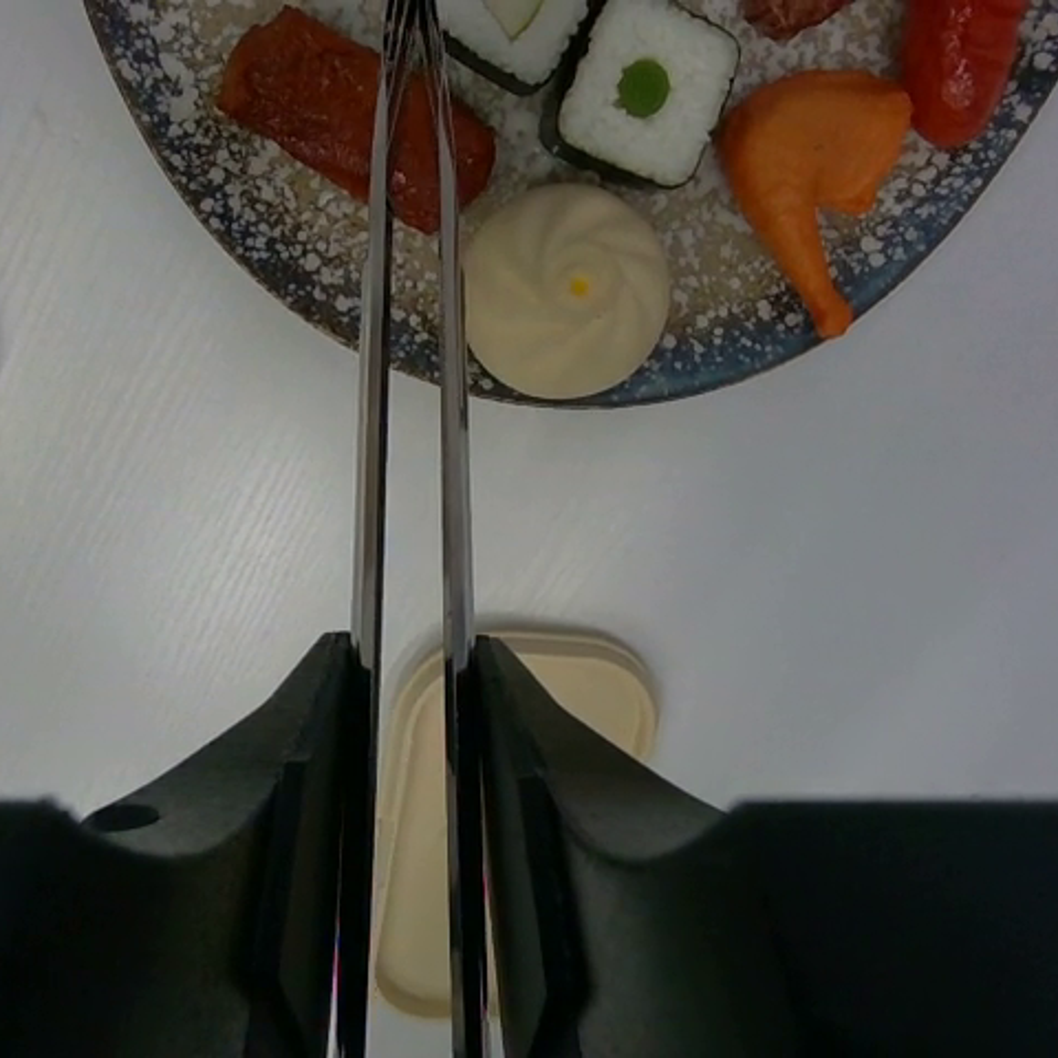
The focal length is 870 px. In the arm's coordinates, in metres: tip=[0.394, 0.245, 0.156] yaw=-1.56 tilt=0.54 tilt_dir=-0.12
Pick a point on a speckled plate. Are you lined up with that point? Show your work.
Speckled plate: at (283, 221)
Going straight down, the gripper lands at: (381, 452)
Error right in the picture ≈ -0.026 m
Error up in the picture ≈ 0.072 m
Picture right, in the arm's axes = (cos(yaw), sin(yaw)) = (cos(-1.56), sin(-1.56)) = (0.011, -1.000)
Picture up, in the arm's axes = (-sin(yaw), cos(yaw)) = (1.000, 0.011)
Move = error right × picture right + error up × picture up = -0.026 × (0.011, -1.000) + 0.072 × (1.000, 0.011) = (0.072, 0.027) m
Goal = tip + move = (0.394, 0.245) + (0.072, 0.027) = (0.466, 0.272) m
Length of the move = √(0.072² + 0.027²) = 0.077 m
Lined up (within 0.02 m)? 0.077 ≥ 0.02, so no
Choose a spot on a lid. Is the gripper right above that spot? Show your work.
Lid: at (591, 673)
Going straight down, the gripper lands at: (381, 452)
Error right in the picture ≈ 0.075 m
Error up in the picture ≈ -0.083 m
Picture right, in the arm's axes = (cos(yaw), sin(yaw)) = (cos(-1.56), sin(-1.56)) = (0.011, -1.000)
Picture up, in the arm's axes = (-sin(yaw), cos(yaw)) = (1.000, 0.011)
Move = error right × picture right + error up × picture up = 0.075 × (0.011, -1.000) + (-0.083) × (1.000, 0.011) = (-0.082, -0.076) m
Goal = tip + move = (0.394, 0.245) + (-0.082, -0.076) = (0.312, 0.169) m
Length of the move = √((-0.082)² + (-0.076)²) = 0.112 m
Lined up (within 0.02 m)? 0.112 ≥ 0.02, so no
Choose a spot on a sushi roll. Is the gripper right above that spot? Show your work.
Sushi roll: at (635, 115)
Going straight down, the gripper lands at: (381, 452)
Error right in the picture ≈ 0.068 m
Error up in the picture ≈ 0.098 m
Picture right, in the arm's axes = (cos(yaw), sin(yaw)) = (cos(-1.56), sin(-1.56)) = (0.011, -1.000)
Picture up, in the arm's axes = (-sin(yaw), cos(yaw)) = (1.000, 0.011)
Move = error right × picture right + error up × picture up = 0.068 × (0.011, -1.000) + 0.098 × (1.000, 0.011) = (0.099, -0.067) m
Goal = tip + move = (0.394, 0.245) + (0.099, -0.067) = (0.493, 0.178) m
Length of the move = √(0.099² + (-0.067)²) = 0.120 m
Lined up (within 0.02 m)? 0.120 ≥ 0.02, so no
